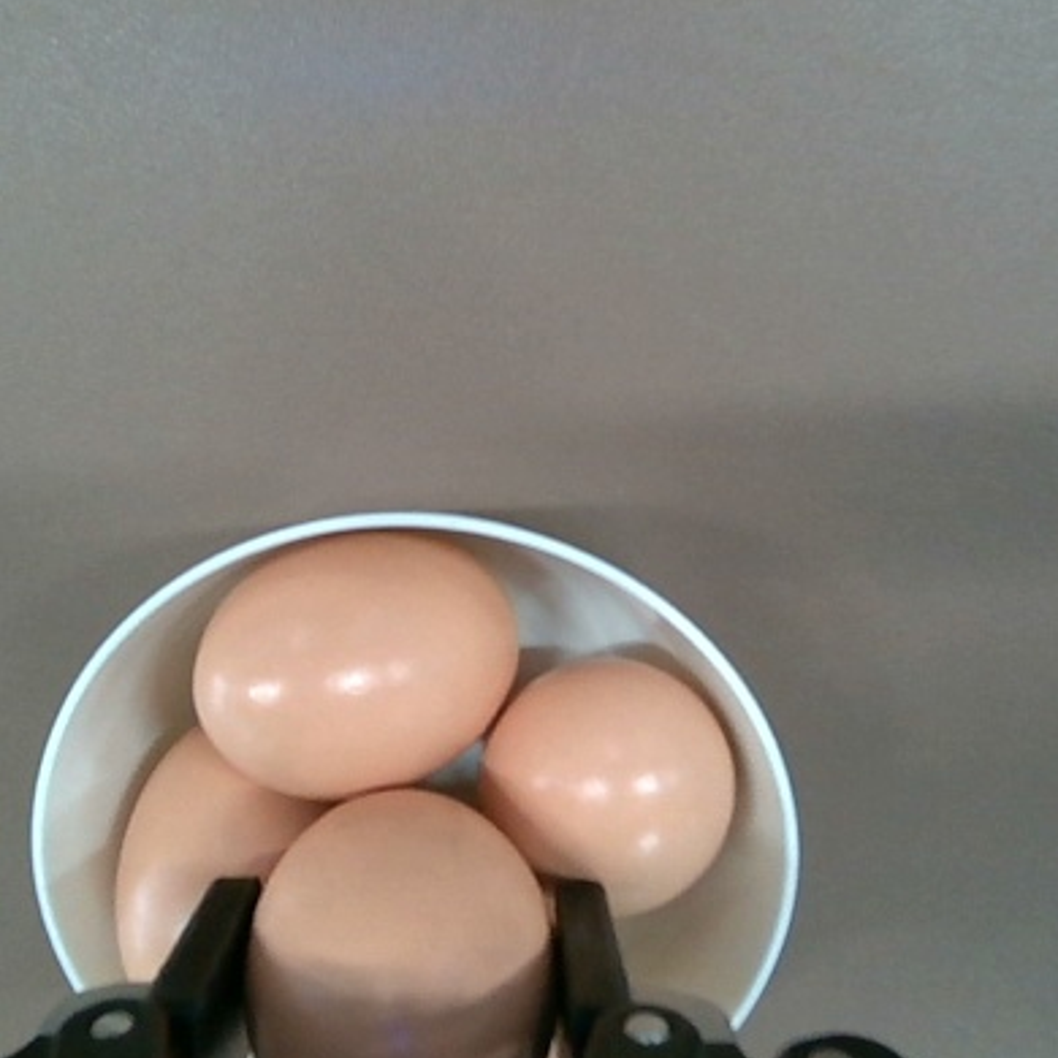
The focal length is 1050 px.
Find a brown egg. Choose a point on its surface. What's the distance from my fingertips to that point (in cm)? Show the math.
Where the fingertips would meet: pixel (412, 939), depth ≈ 16.4 cm
Brown egg: pixel (356, 660), depth ≈ 15.5 cm
Ahead = object depth - fingertip depth = 15.5 - 16.4 = -0.9 cm
Right of the fingertips ≈ -0.8 cm
Down from the fingertips ≈ -4.5 cm
Straight-line distance = √(ahead² + right² + down²) = √((-0.9)² + (-0.8)² + (-4.5)²) = 4.7 cm
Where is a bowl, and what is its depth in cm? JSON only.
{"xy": [712, 945], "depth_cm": 17.6}
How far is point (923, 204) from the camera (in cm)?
17.7
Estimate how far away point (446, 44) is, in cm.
17.1
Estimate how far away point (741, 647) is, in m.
0.199
